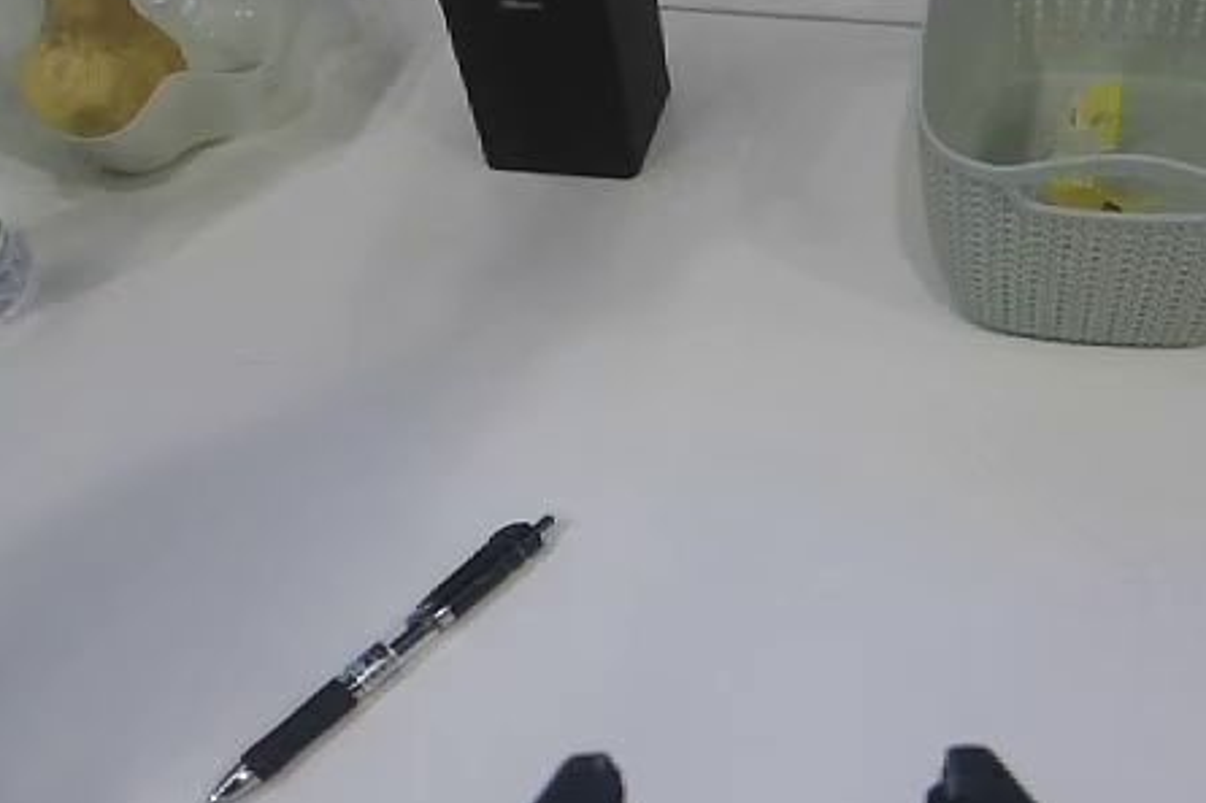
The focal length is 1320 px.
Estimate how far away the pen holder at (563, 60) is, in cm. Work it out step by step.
Actual size: about 9.5 cm
Edge pixels: (458, 58), (661, 29)
Size in pixels = sqrt((661 - 458)^2 + (58 - 29)^2) = 205 px
Distance = focal length * actual size / size in pixels = 1320 * 9.5 / 205 = 61.2 cm
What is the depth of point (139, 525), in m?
0.509
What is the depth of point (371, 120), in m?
0.659
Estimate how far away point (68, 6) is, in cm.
60.0
